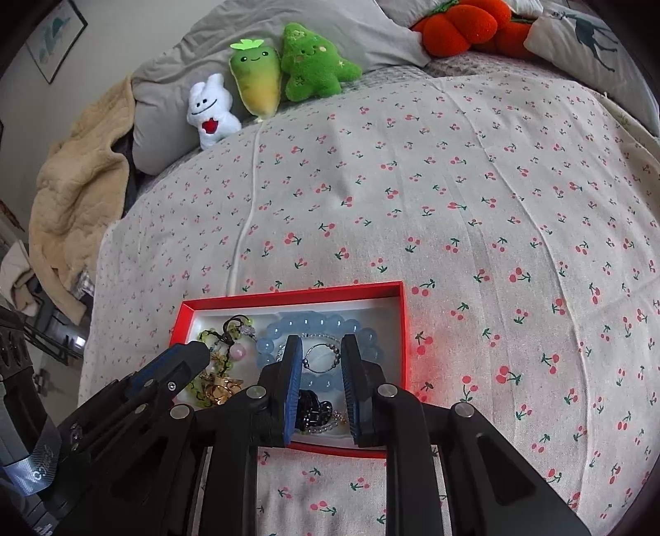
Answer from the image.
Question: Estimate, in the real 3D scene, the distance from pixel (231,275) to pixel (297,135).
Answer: Somewhere around 215 millimeters.

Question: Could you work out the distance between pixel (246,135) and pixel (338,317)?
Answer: Somewhere around 380 millimeters.

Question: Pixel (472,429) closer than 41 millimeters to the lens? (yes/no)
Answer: no

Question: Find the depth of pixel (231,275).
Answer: About 260 millimeters.

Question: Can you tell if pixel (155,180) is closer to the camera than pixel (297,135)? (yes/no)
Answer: no

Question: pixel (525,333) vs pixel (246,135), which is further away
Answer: The more distant is pixel (246,135).

